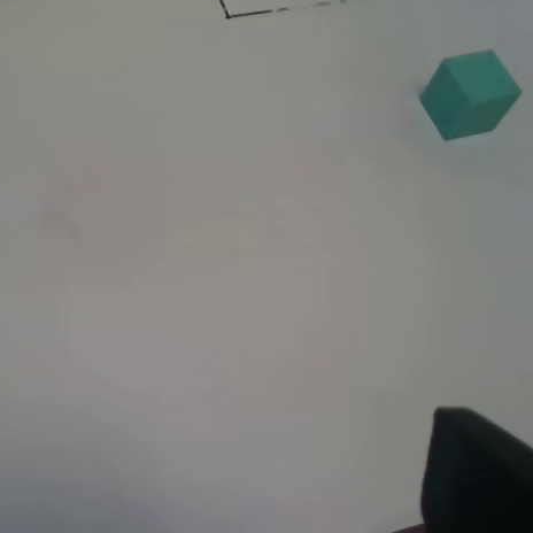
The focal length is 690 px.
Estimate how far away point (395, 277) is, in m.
0.415
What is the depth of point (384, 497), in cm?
35.0
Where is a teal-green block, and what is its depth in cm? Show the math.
Pixel: (470, 93)
Endpoints: (446, 57), (491, 130)
Size in the image = sqrt((491 - 446)**2 + (130 - 57)**2) = 86 px
Actual size ~ 5.9 cm
Distance = focal length * actual size / size in the image = 690 * 5.9 / 86 = 47.3 cm
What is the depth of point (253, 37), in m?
0.501
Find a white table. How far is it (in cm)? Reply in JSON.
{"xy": [144, 211], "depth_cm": 42.2}
